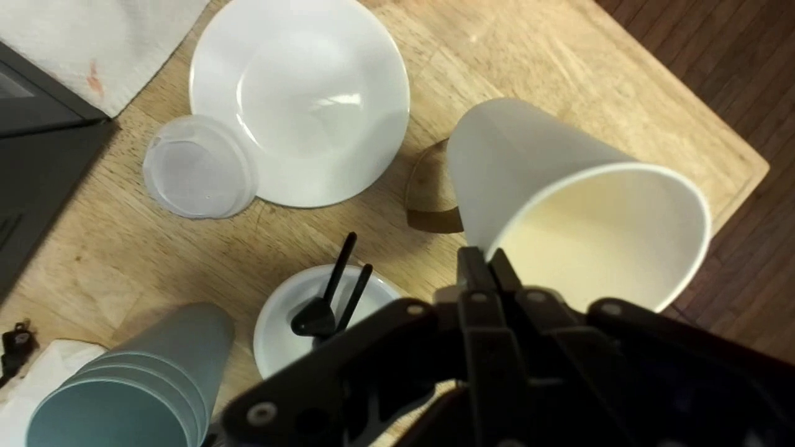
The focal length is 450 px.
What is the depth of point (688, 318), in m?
1.509
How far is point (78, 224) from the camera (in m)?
0.389
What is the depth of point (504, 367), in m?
0.092
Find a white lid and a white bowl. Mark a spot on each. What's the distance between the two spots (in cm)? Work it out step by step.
White lid: at (200, 169), depth ~ 35.2 cm
White bowl: at (299, 79), depth ~ 36.8 cm
Gap across the image ~ 10.5 cm
Depth gap = 36.8 - 35.2 = 1.6 cm
Distance = sqrt(gap across the image**2 + depth gap**2) = sqrt(10.5**2 + 1.6**2) = 10.6 cm
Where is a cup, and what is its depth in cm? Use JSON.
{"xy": [594, 216], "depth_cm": 22.3}
